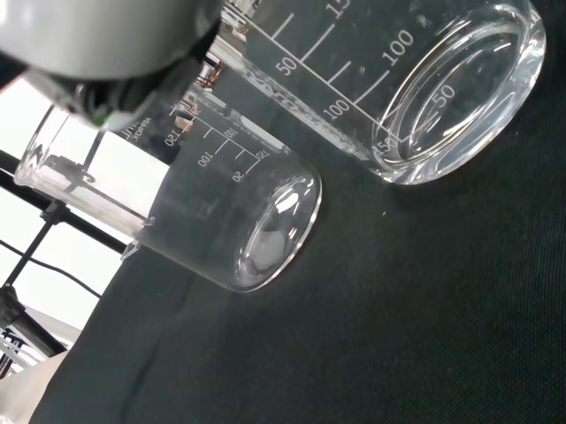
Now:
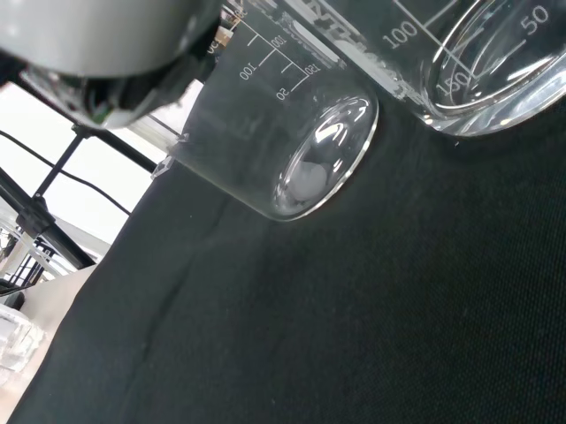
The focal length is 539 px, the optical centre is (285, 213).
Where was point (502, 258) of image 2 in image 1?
[421, 311]
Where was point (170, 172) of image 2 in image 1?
[139, 252]
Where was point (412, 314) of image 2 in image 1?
[354, 367]
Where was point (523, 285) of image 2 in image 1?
[437, 333]
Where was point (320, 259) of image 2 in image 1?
[278, 325]
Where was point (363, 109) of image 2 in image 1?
[309, 185]
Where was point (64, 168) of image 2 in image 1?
[33, 256]
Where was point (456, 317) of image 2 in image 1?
[389, 366]
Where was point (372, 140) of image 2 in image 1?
[319, 212]
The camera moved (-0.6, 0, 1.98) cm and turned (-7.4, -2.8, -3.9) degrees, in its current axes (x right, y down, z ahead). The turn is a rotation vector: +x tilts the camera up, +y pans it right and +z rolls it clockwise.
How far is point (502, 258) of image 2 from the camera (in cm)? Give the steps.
Match in image 1: (421, 311)
Lens distortion: small
Without the rotation = (421, 311) rotated by (7.4, 2.8, 3.9) degrees = (442, 251)
Shift in x = 442 - 502 = -60 px
Pixels from centre = 442 - 285 = 157 px
Depth = (focal length * move right - pixels from centre * move ahead) / shift = (539 * (-0.6) - 157 * 1.98) / (-60) = (-323.4 - 310.86) / (-60) = -634.26 / (-60) = 10.6 cm
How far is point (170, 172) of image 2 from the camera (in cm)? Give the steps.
Match in image 1: (139, 252)
Lens distortion: small
Without the rotation = (139, 252) rotated by (7.4, 2.8, 3.9) degrees = (167, 173)
Shift in x = 167 - 170 = -3 px, too small to triangulate
Estimated depth ≈ 44.7 cm
